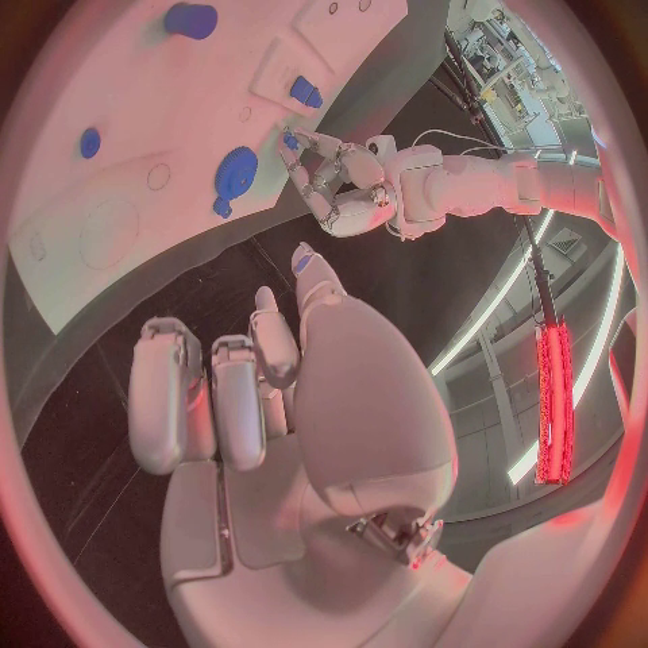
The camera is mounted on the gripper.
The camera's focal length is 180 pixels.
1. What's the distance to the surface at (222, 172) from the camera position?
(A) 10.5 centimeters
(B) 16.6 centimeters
B
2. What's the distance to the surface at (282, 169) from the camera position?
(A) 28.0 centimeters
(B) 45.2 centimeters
A
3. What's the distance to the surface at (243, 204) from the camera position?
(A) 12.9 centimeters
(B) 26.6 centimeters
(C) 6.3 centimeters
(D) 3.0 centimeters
B
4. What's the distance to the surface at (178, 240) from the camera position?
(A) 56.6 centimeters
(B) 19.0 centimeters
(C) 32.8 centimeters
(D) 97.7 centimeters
B
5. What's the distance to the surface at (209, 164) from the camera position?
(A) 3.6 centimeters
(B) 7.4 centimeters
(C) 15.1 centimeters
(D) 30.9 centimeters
C
